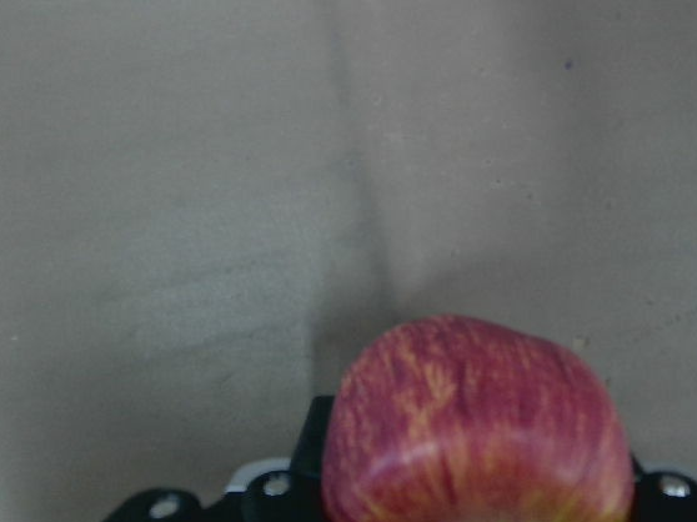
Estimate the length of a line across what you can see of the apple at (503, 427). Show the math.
Physical span ≈ 5.5 cm
Edge pixels: (329, 427), (622, 427)
Span in the image = 622 − 329 = 293 px
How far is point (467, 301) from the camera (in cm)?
16.3
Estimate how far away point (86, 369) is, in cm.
16.3
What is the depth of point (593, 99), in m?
0.16
